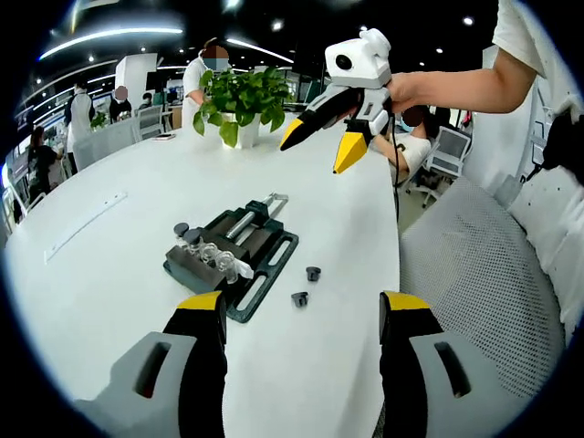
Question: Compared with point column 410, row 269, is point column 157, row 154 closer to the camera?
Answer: nope

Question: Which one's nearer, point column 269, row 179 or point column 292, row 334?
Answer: point column 292, row 334

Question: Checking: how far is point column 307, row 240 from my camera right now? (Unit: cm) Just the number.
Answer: 30

